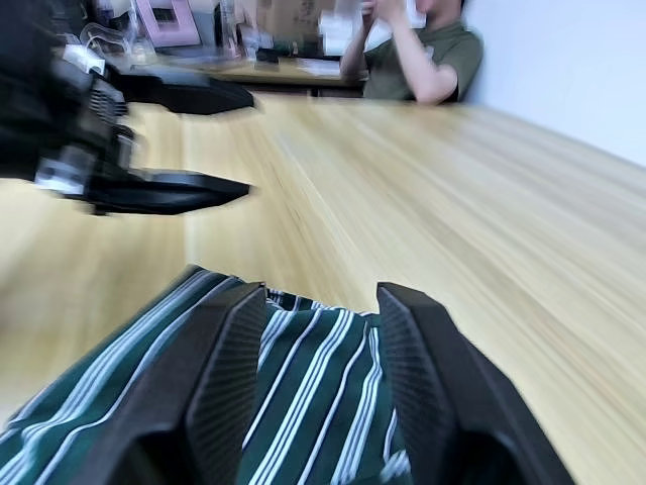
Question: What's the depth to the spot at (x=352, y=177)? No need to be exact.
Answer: around 43cm

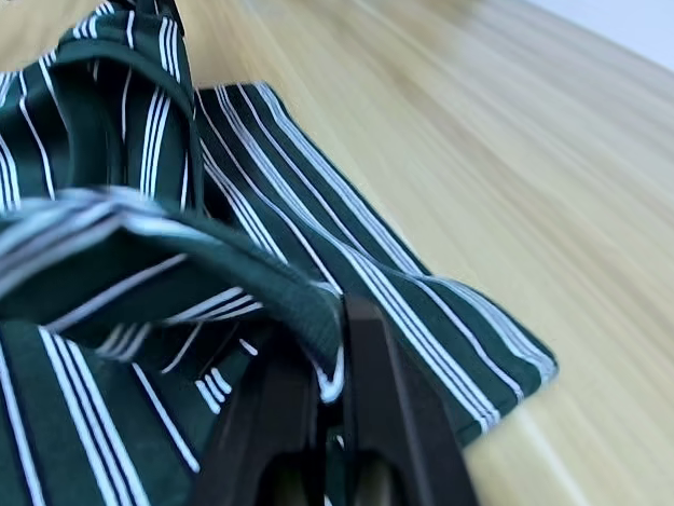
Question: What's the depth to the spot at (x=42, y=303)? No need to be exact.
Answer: around 7cm

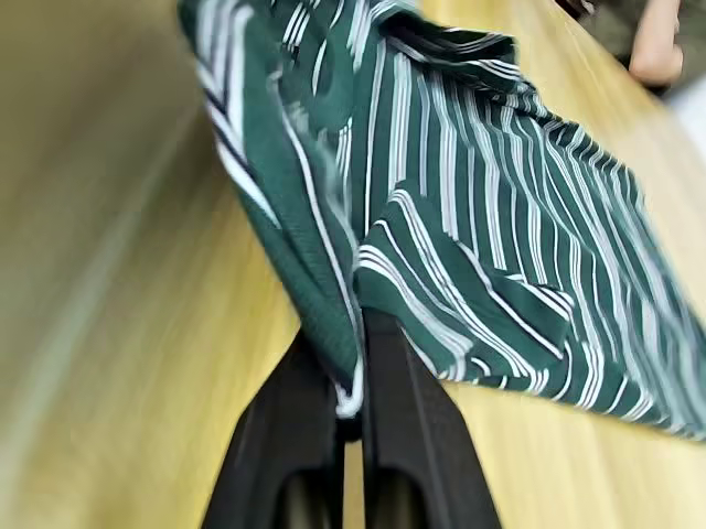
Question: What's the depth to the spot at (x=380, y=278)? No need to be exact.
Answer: around 14cm

